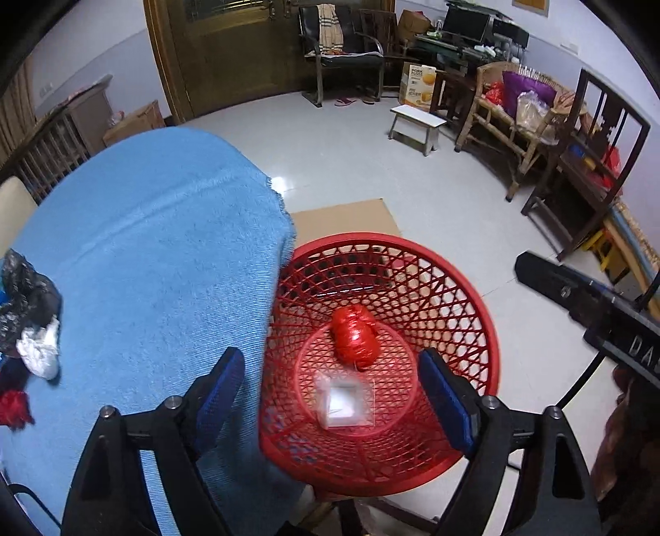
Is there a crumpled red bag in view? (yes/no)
yes
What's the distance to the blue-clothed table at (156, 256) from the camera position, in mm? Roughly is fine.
around 182 mm
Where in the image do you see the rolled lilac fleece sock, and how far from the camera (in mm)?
rolled lilac fleece sock not found
